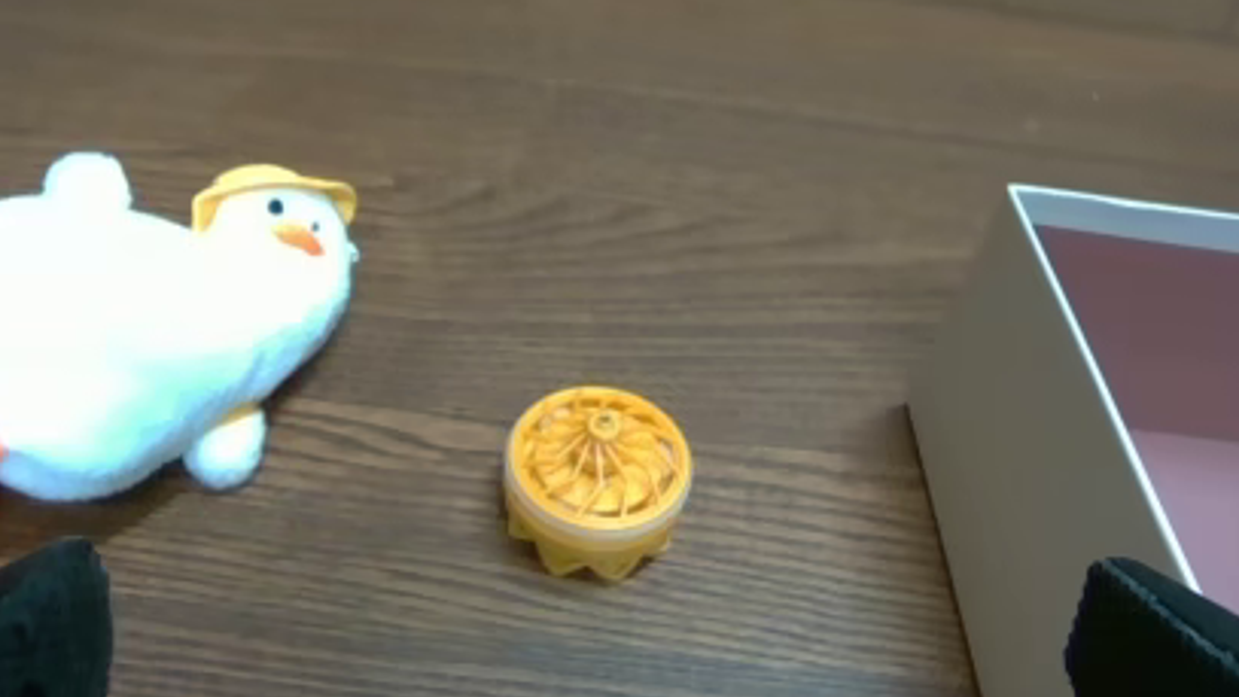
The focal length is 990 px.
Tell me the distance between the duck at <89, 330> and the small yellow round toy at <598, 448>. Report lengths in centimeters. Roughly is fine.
About 13 cm, straight-line.
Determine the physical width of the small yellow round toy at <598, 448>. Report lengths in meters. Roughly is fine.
roughly 0.05 m
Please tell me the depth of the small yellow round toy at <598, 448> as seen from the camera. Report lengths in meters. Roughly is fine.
0.28 m or so.
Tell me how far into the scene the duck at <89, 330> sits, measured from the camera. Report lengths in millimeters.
About 236 mm from the camera.
